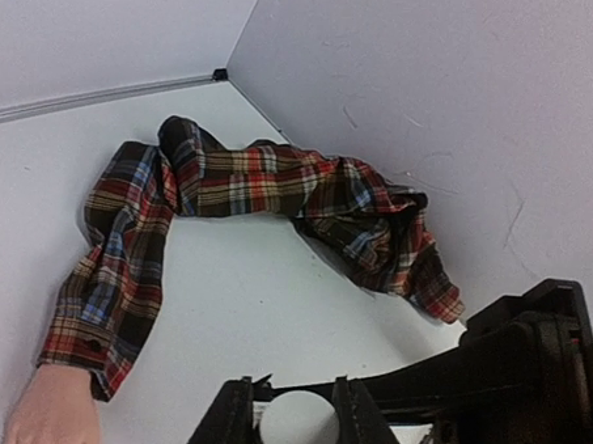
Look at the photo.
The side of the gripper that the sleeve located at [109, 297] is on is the left.
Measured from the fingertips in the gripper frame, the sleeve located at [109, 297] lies 0.196 m left, 0.216 m down and 0.260 m forward.
